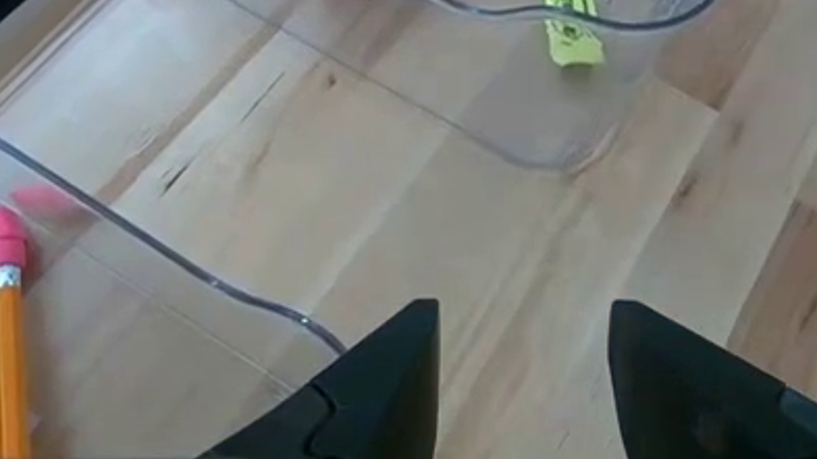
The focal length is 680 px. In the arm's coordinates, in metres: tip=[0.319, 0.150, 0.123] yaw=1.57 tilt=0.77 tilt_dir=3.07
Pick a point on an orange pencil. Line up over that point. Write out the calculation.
Orange pencil: at (5, 241)
Going straight down, the gripper lands at: (478, 434)
Gap right in the image ≈ -0.168 m
Gap up in the image ≈ 0.062 m
Image right, in the arm's axes = (cos(yaw), sin(yaw)) = (cos(1.57), sin(1.57)) = (0.001, 1.000)
Image up, in the arm's axes = (-sin(yaw), cos(yaw)) = (-1.000, 0.001)
Move = gap right × image right + gap up × image up = -0.168 × (0.001, 1.000) + 0.062 × (-1.000, 0.001) = (-0.062, -0.168) m
New position = tip + move = (0.319, 0.150) + (-0.062, -0.168) = (0.257, -0.018) m
Length of the move = √((-0.062)² + (-0.168)²) = 0.179 m
Lined up already (within 0.02 m)? 0.179 ≥ 0.02, so no
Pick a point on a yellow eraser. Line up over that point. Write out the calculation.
Yellow eraser: at (574, 44)
Going straight down, the gripper lands at: (478, 434)
Gap right in the image ≈ 0.044 m
Gap up in the image ≈ 0.165 m
Image right, in the arm's axes = (cos(yaw), sin(yaw)) = (cos(1.57), sin(1.57)) = (0.001, 1.000)
Image up, in the arm's axes = (-sin(yaw), cos(yaw)) = (-1.000, 0.001)
Move = gap right × image right + gap up × image up = 0.044 × (0.001, 1.000) + 0.165 × (-1.000, 0.001) = (-0.165, 0.044) m
New position = tip + move = (0.319, 0.150) + (-0.165, 0.044) = (0.154, 0.194) m
Length of the move = √((-0.165)² + 0.044²) = 0.171 m
Lined up already (within 0.02 m)? 0.171 ≥ 0.02, so no
